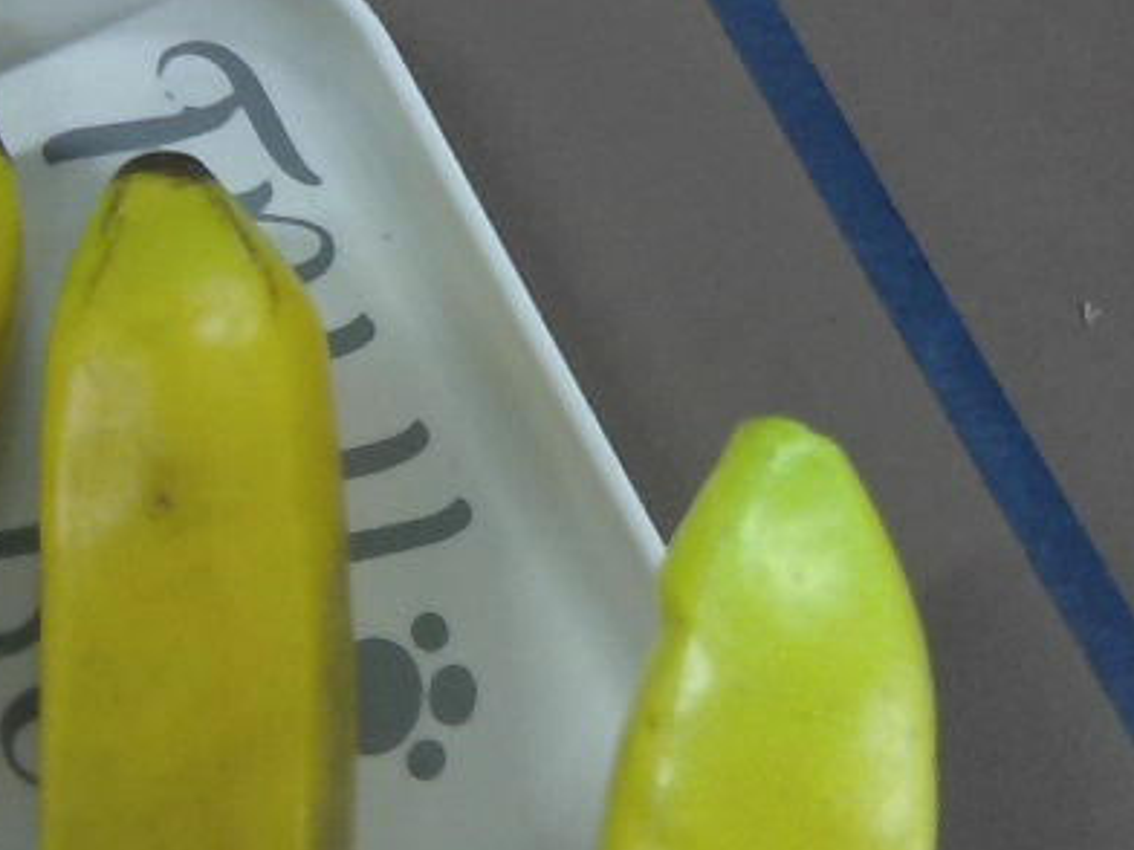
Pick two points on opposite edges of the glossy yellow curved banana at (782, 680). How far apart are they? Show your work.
Real size ~ 2.8 cm
Edge pixels: (646, 680), (930, 680)
Apparent size = 930 - 646 = 284 px
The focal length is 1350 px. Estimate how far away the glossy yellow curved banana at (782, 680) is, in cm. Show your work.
Depth = focal length * real size / apparent size = 1350 * 2.8 / 284 = 13.3 cm
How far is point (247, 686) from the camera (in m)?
0.141
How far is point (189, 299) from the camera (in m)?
0.151
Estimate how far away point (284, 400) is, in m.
0.152
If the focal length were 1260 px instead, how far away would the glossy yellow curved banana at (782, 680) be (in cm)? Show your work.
Depth = focal length * real size / apparent size = 1260 * 2.8 / 284 = 12.4 cm
